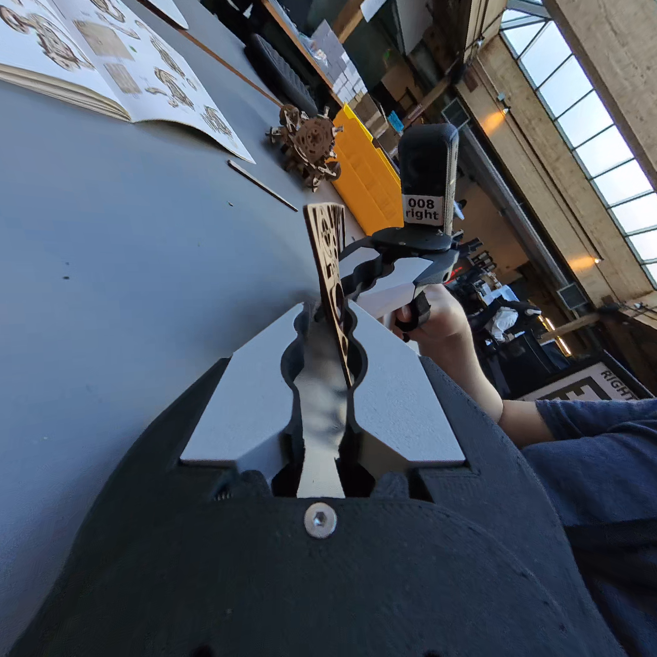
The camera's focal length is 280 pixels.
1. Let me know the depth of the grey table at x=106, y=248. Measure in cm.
13.5 centimeters
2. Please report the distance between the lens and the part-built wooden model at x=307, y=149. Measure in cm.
38.4 centimeters
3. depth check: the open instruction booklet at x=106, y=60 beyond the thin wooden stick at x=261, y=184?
nope
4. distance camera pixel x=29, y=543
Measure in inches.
3.0 inches
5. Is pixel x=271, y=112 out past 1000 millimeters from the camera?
nope
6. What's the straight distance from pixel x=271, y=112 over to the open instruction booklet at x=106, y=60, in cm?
35.0 centimeters
